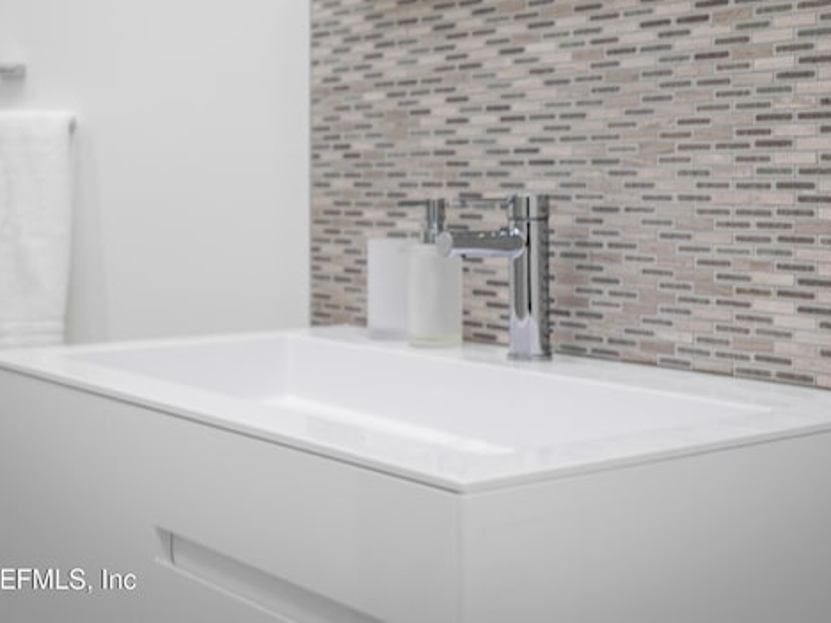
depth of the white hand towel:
292 cm.
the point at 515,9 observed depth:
246 cm.
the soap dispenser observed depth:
241 cm.
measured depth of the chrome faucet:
231 cm.
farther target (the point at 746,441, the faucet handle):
The faucet handle.
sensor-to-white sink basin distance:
233 cm.
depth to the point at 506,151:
247 cm.
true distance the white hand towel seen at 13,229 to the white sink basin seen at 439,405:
84 cm.
